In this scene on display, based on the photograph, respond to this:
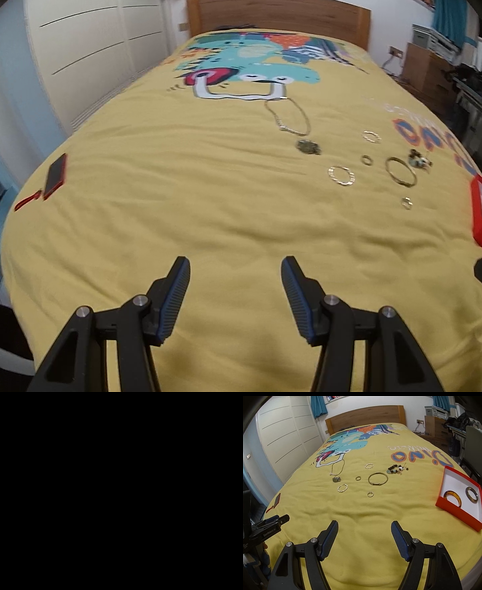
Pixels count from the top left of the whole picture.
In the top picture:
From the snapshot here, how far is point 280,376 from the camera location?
12.6 cm

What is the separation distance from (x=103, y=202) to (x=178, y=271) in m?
0.250

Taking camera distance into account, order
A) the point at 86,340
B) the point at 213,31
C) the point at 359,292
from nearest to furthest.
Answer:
the point at 86,340 → the point at 359,292 → the point at 213,31

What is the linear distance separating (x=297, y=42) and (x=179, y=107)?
1.103 metres

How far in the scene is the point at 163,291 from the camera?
8.1 centimetres

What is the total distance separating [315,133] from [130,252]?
0.346 metres

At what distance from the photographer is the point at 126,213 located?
0.823 ft

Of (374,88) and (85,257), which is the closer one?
(85,257)

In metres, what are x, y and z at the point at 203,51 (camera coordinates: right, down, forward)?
(-0.207, -0.818, 0.943)

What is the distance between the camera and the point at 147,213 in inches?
9.85

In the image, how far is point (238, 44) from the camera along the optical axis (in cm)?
105.2

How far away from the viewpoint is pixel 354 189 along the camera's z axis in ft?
0.844

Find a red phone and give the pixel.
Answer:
(55, 177)

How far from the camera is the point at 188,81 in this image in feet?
1.898

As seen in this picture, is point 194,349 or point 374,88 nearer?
point 194,349

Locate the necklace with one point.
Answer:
(289, 119)

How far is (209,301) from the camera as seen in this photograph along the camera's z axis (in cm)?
18.1

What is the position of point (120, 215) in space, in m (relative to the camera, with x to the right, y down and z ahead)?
(-0.168, 0.026, 0.250)

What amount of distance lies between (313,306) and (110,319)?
0.086 metres
